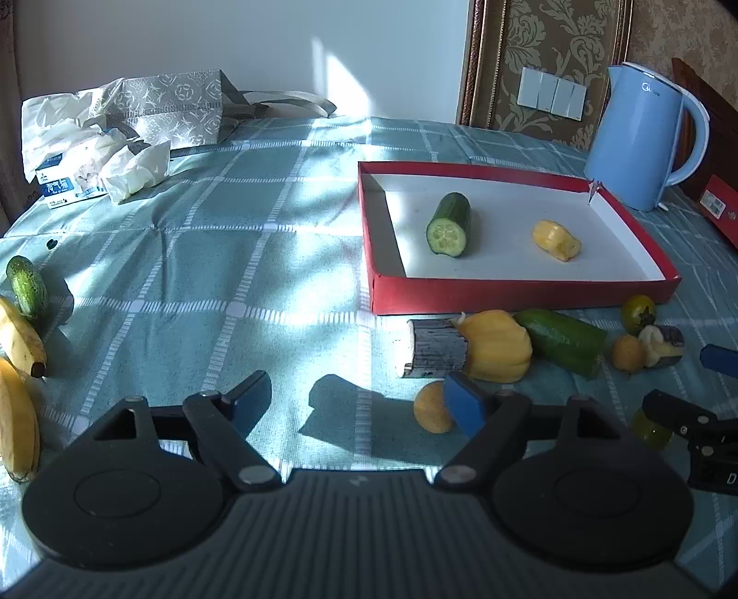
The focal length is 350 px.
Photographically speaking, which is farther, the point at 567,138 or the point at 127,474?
the point at 567,138

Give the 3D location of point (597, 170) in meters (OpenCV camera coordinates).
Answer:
(0.399, -0.203, 0.442)

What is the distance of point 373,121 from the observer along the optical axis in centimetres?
55.3

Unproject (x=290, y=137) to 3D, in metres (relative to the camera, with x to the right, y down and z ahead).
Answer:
(-0.104, -0.239, 0.485)

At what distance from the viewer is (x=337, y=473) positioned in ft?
0.199

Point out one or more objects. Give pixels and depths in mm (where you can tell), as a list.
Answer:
- small cucumber (26,285)
- bag (124,134): 412 mm
- red box lid (507,293): 218 mm
- blue kettle (644,138)

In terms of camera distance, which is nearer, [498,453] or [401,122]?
[498,453]

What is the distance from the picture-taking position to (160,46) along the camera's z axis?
0.561 meters

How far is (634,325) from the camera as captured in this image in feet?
0.700

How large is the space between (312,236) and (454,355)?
17.0 centimetres

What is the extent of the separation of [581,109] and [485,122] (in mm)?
256

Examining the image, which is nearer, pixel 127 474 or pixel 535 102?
pixel 127 474

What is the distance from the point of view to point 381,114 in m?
0.721

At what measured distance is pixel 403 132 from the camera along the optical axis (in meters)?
0.523

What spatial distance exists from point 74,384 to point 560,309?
1.213ft

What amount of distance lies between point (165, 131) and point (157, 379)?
1.384ft

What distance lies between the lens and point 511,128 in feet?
2.117

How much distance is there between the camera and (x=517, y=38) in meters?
0.501
